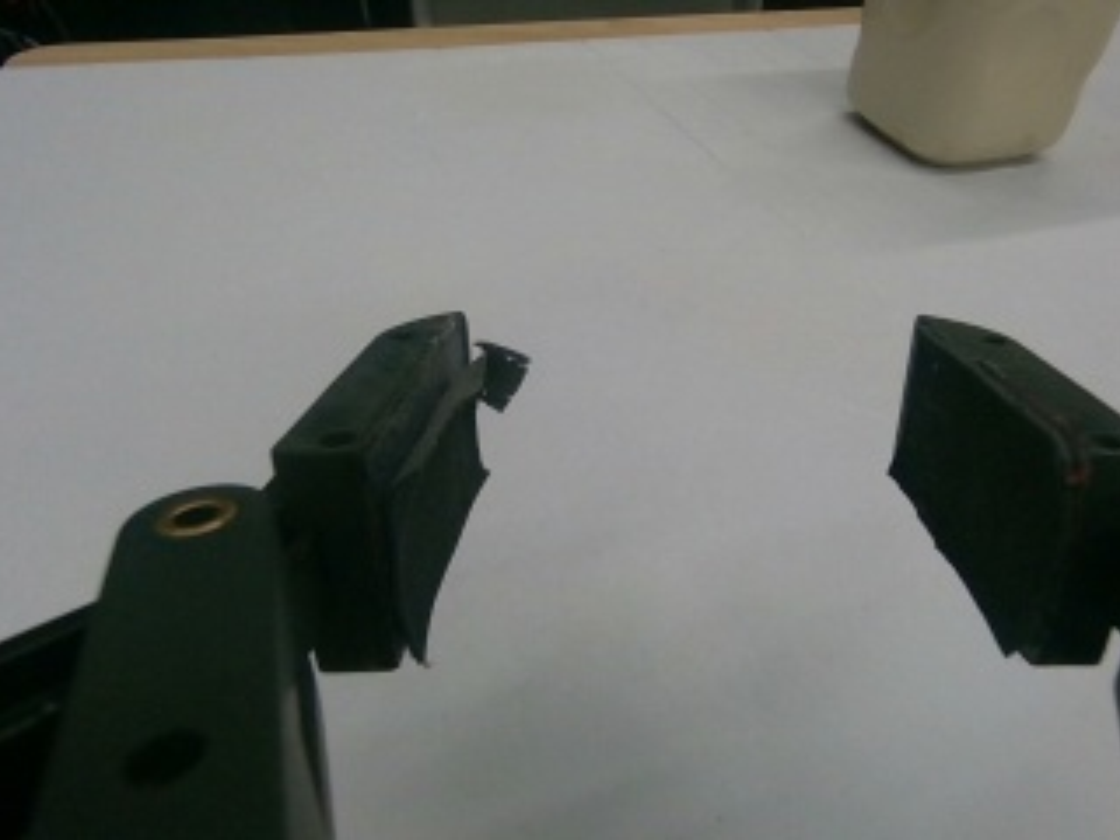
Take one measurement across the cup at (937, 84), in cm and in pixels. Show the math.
Real size ≈ 9.6 cm
Edge pixels: (848, 84), (1083, 84)
Apparent size = 1083 - 848 = 235 px
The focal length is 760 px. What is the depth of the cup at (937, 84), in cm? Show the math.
Distance from the camera = focal length × real size / apparent size = 760 × 9.6 / 235 = 31.0 cm
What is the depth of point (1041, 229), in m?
0.298
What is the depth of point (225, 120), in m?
0.309
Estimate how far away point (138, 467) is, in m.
0.173
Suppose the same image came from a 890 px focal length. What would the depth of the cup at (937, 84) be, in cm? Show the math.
Distance from the camera = focal length × real size / apparent size = 890 × 9.6 / 235 = 36.4 cm
